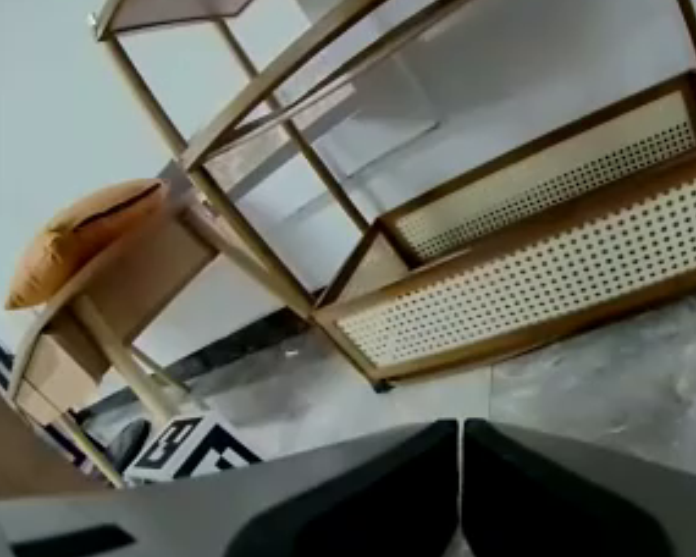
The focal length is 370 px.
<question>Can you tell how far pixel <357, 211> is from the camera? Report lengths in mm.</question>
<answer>734 mm</answer>
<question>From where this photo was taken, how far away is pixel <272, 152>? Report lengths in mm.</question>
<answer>763 mm</answer>
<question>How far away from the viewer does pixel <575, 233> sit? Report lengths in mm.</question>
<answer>317 mm</answer>
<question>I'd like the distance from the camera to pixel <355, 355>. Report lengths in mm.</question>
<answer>570 mm</answer>
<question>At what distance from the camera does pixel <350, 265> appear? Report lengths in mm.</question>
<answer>647 mm</answer>
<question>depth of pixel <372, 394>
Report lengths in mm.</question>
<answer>646 mm</answer>
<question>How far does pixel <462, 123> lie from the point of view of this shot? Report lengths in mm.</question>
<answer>591 mm</answer>
